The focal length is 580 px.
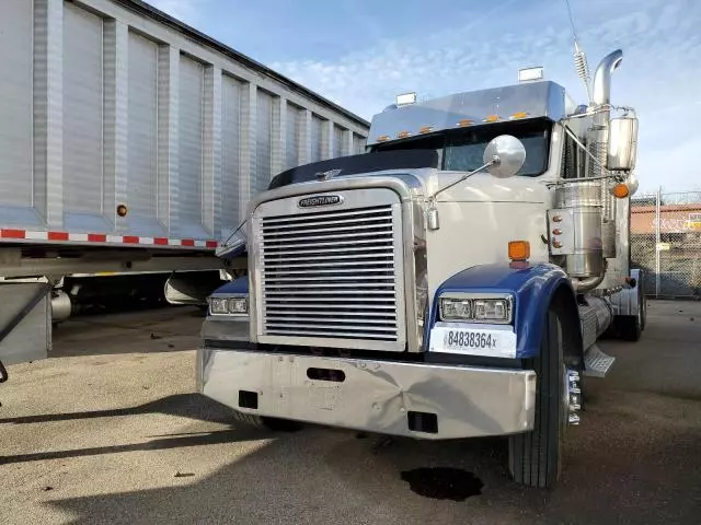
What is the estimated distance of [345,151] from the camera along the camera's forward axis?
10602 mm

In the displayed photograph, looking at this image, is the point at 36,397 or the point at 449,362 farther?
the point at 36,397

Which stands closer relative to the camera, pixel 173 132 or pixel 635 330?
pixel 173 132

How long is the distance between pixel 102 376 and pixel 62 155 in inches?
93.0

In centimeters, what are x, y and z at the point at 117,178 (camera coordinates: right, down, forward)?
(-258, -93, 641)

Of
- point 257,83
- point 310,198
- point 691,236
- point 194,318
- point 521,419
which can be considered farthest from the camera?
point 691,236

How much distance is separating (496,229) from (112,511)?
2.78 meters

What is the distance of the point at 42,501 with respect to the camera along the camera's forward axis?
321 centimetres

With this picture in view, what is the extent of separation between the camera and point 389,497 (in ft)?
10.6

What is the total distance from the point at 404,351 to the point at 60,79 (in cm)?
472

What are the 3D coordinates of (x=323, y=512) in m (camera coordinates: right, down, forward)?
(-0.14, 1.32, 3.05)

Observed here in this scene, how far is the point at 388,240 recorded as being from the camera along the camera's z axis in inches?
124

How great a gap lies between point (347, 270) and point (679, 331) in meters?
8.69

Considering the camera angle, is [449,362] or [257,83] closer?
[449,362]

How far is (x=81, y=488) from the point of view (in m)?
3.39

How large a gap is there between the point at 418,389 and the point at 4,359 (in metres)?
3.02

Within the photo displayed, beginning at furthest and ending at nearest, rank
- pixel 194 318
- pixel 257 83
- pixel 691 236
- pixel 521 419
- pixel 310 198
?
pixel 691 236 → pixel 194 318 → pixel 257 83 → pixel 310 198 → pixel 521 419

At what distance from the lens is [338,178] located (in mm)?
3393

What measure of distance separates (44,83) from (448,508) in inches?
211

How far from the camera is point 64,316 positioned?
727 cm

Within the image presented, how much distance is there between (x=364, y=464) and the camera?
12.3ft

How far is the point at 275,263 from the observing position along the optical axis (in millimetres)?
3611

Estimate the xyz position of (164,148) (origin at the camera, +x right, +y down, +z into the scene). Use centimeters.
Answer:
(-226, -139, 704)
